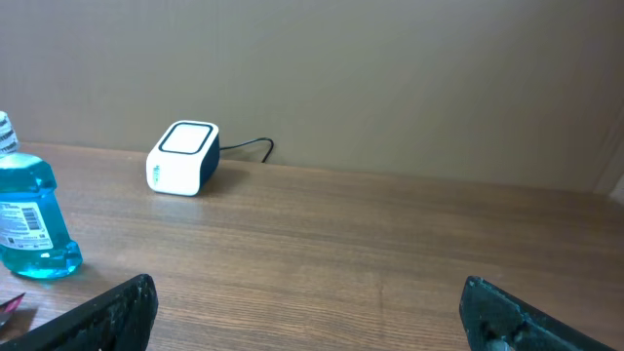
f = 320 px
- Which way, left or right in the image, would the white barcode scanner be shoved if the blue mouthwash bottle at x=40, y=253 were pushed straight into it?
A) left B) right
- B
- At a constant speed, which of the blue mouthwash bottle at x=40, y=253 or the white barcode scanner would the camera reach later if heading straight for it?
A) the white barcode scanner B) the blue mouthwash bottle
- A
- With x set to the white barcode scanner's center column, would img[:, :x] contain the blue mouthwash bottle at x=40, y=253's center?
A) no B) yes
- B
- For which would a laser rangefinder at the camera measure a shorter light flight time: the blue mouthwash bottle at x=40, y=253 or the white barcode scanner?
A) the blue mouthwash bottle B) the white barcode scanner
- A
